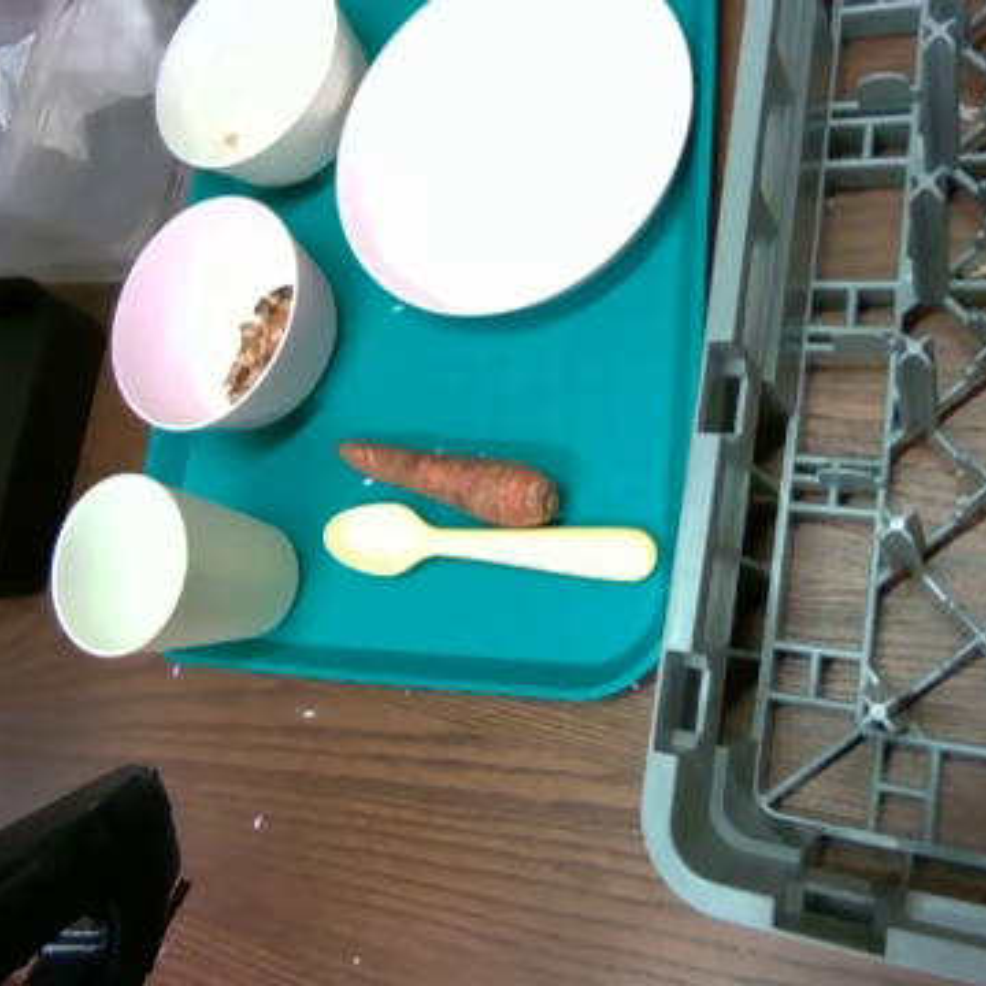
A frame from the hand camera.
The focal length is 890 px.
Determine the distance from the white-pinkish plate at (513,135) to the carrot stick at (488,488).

183 mm

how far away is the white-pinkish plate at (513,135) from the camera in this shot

437 mm

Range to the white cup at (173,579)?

360 mm

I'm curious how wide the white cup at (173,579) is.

65 mm

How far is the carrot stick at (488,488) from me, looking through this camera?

380 mm

